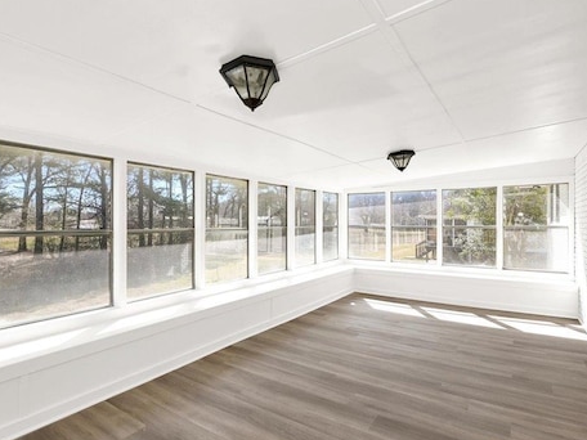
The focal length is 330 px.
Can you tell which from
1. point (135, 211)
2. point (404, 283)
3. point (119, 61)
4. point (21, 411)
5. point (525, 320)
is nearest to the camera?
point (119, 61)

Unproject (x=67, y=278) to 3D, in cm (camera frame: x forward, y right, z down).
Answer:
(322, -217, 57)

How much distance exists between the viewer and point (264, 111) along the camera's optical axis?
274 centimetres

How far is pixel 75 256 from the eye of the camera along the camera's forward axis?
3.27 m

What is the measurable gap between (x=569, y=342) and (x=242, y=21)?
16.8ft

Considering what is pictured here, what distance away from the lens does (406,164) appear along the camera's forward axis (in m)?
4.21

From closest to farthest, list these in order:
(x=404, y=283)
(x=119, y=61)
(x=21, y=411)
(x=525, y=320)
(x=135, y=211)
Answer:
(x=119, y=61) < (x=21, y=411) < (x=135, y=211) < (x=525, y=320) < (x=404, y=283)

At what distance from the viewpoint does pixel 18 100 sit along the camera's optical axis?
2248mm

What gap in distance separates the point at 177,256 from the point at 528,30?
3.94 m

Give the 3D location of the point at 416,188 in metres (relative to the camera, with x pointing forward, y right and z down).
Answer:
(6.86, 2.55, -0.65)

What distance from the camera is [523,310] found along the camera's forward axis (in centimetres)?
546

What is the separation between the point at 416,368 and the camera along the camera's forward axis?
11.3 ft

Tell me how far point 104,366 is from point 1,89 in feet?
7.37

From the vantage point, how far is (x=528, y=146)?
4.31 metres

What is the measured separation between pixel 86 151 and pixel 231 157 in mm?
1518

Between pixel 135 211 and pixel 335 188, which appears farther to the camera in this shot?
pixel 335 188

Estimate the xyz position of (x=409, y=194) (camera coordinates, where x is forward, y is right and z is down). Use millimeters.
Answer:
(7004, 2470, -526)

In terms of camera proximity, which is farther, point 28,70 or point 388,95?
point 388,95

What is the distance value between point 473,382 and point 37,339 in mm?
3917

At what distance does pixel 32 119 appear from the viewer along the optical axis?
2.57 m

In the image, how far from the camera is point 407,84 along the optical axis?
7.64 ft

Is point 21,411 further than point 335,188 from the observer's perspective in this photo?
No

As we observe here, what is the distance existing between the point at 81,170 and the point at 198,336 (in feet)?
6.95
